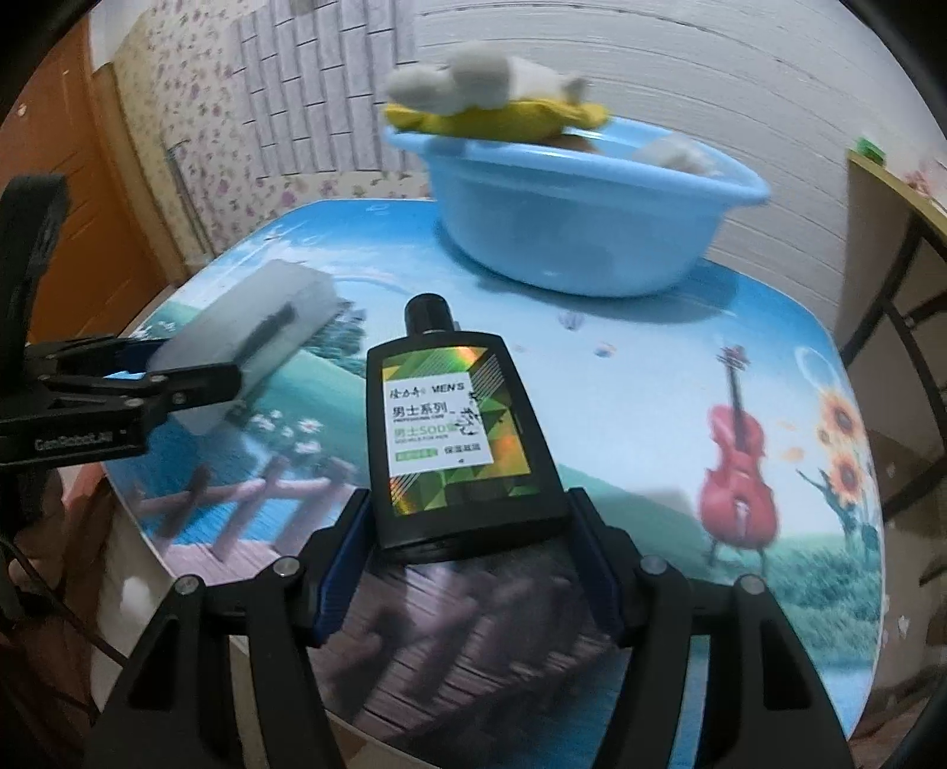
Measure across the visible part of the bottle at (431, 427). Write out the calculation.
Actual size ≈ 5.5 cm
Edges: (368, 437), (534, 412)
Apparent size = √((534 - 368)² + (437 - 412)²) = 168 px
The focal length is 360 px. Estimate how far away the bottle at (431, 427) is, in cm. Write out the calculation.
Depth = focal length × actual size / apparent size = 360 × 5.5 / 168 = 11.8 cm
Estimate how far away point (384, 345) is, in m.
0.135
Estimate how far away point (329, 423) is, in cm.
15.1
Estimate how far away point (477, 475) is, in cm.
10.2
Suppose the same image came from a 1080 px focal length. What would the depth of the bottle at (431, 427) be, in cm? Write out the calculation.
Depth = focal length × actual size / apparent size = 1080 × 5.5 / 168 = 35.4 cm
